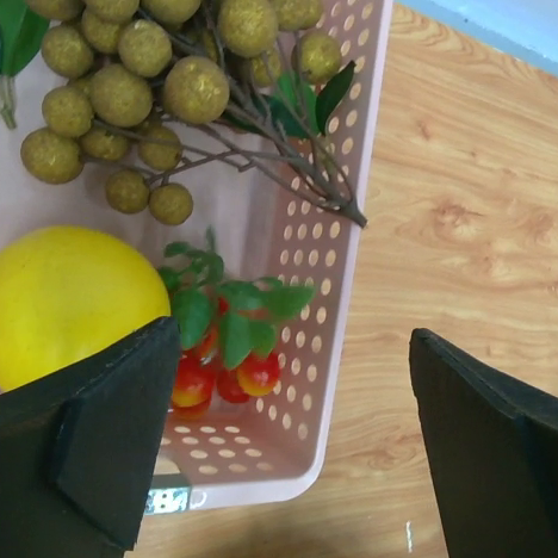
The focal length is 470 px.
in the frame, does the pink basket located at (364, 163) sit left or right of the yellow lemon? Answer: right
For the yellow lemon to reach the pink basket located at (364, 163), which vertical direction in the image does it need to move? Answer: up
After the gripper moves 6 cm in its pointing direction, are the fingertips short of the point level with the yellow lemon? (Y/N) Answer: N
